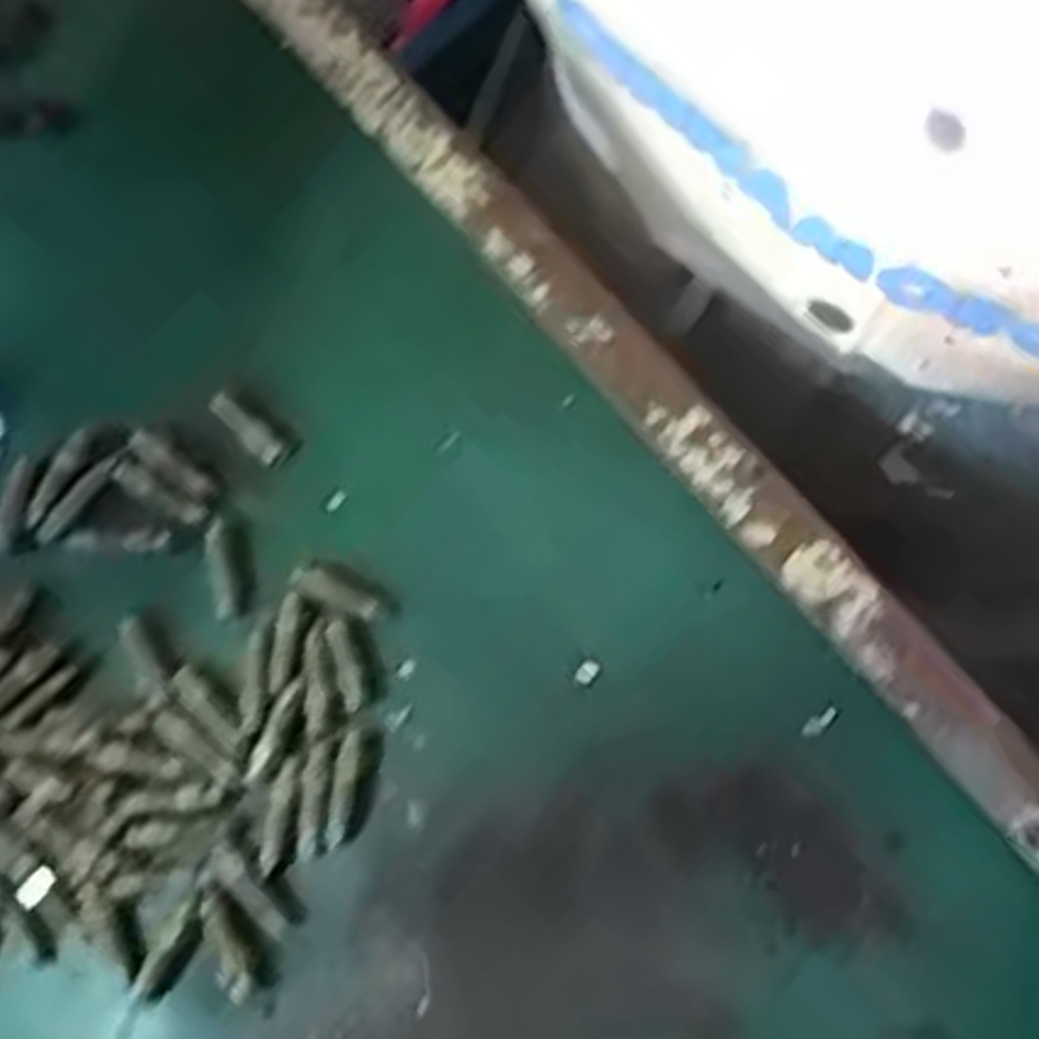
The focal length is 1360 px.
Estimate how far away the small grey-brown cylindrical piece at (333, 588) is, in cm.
37.6
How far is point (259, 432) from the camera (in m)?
0.385
